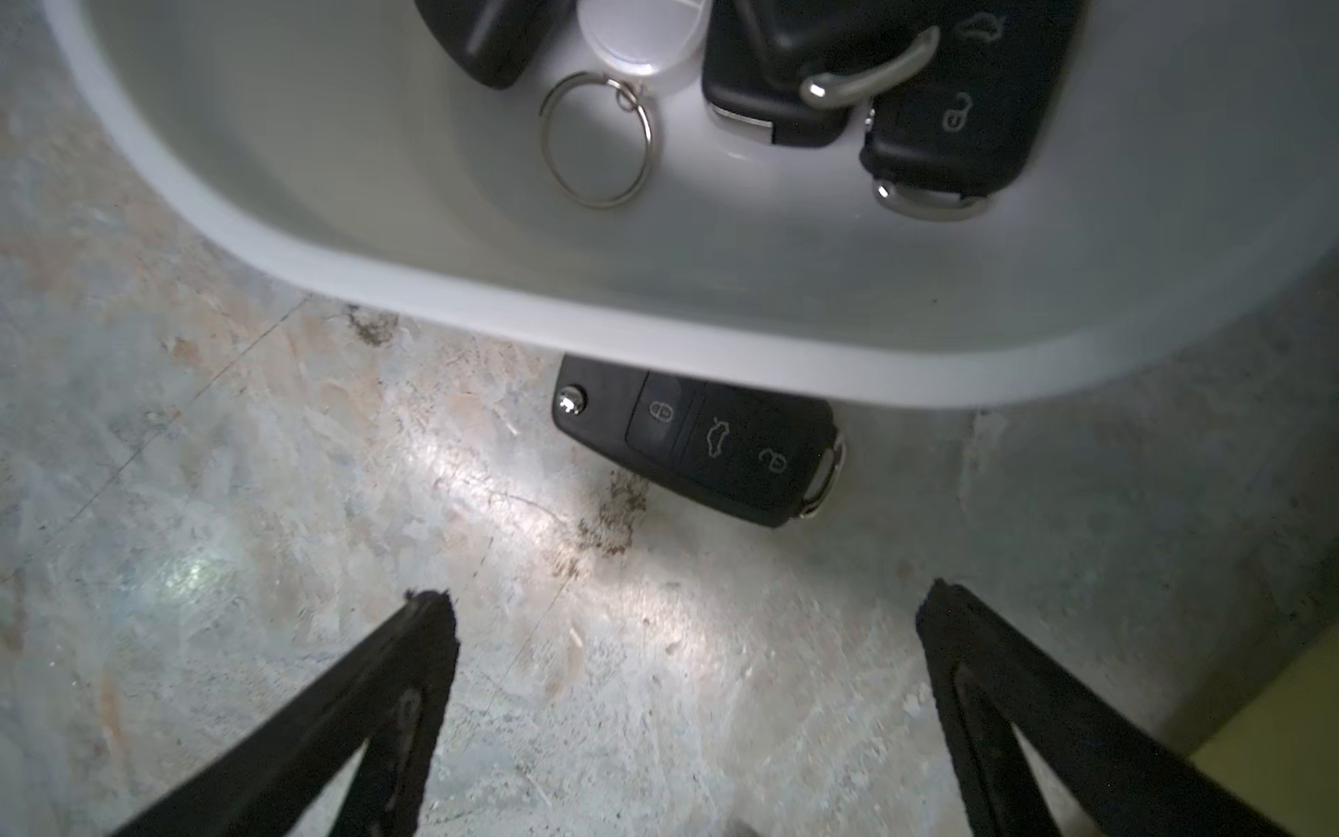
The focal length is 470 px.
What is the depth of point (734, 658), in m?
0.129
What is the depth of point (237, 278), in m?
0.139
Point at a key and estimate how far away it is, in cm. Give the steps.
Location: (699, 450)
Edge pixels: (554, 422), (836, 470)
Span in pixels = sqrt((836 - 554)^2 + (470 - 422)^2) = 286 px
Real span ≈ 7.3 cm
Depth = focal length * real span / span in pixels = 470 * 7.3 / 286 = 12.0 cm
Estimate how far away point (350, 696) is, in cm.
6.4
